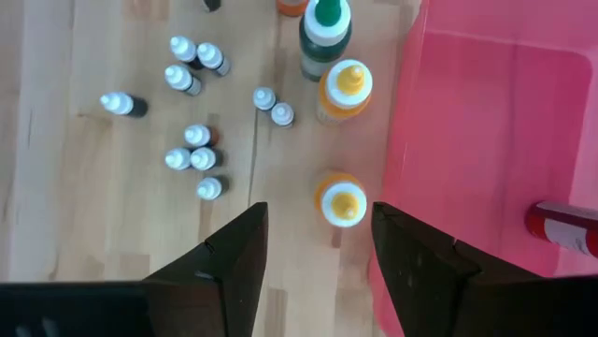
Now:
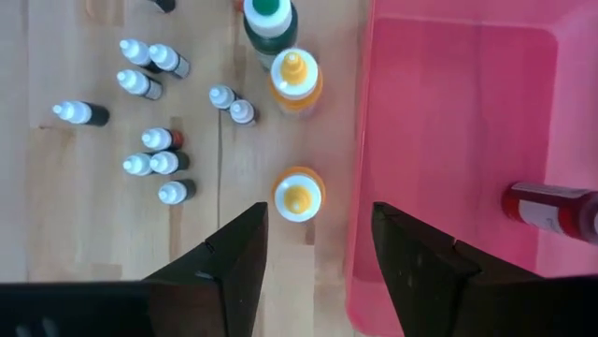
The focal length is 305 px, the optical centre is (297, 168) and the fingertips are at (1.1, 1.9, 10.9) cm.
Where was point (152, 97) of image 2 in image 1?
[192, 93]
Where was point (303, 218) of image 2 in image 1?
[349, 224]
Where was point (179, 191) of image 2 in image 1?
[216, 187]
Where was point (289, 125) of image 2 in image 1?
[324, 130]
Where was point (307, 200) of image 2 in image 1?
[356, 208]
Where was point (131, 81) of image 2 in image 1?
[177, 77]
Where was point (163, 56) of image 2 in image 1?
[210, 55]
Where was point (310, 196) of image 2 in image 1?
[357, 204]
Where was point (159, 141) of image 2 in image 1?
[200, 138]
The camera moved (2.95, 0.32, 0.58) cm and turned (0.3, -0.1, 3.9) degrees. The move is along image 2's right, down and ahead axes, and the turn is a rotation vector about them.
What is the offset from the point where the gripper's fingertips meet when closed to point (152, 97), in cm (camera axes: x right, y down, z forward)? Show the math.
Match in image 1: (192, 93)
Lens distortion: small
Without the rotation = (192, 93) rotated by (-0.3, 0.1, -3.9) degrees = (188, 102)
Shift in x = 188 - 152 = 36 px
Pixels from centre = 188 - 297 = -109 px
Depth = (focal length × move right - pixels from centre × move ahead) / shift = (305 × 2.95 - (-109) × 0.58) / 36 = (899.75 - (-63.22)) / 36 = 962.97 / 36 = 26.7 cm
Right of the camera = (x - centre x) × depth / focal length = (152 - 297) × 26.7 / 305 = -12.7 cm
Down from the camera = (y - centre y) × depth / focal length = (97 - 168) × 26.7 / 305 = -6.2 cm
From the fingertips = (right, down, depth) - fingertips = (-12.7, -6.2, 26.7) - (1.1, 1.9, 10.9) = (-13.8, -8.1, 15.8) cm
Between the fingers? no
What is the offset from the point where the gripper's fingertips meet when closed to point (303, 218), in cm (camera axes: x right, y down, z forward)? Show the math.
Match in image 1: (349, 224)
Lens distortion: small
Without the rotation = (349, 224) rotated by (-0.3, 0.1, -3.9) degrees = (353, 222)
Shift in x = 353 - 303 = 50 px
Pixels from centre = 353 - 297 = 56 px
Depth = (focal length × move right - pixels from centre × move ahead) / shift = (305 × 2.95 - 56 × 0.58) / 50 = (899.75 - 32.48) / 50 = 867.27 / 50 = 17.3 cm
Right of the camera = (x - centre x) × depth / focal length = (303 - 297) × 17.3 / 305 = 0.3 cm
Down from the camera = (y - centre y) × depth / focal length = (218 - 168) × 17.3 / 305 = 2.8 cm
From the fingertips = (right, down, depth) - fingertips = (0.3, 2.8, 17.3) - (1.1, 1.9, 10.9) = (-0.8, 0.9, 6.4) cm
Between the fingers? no
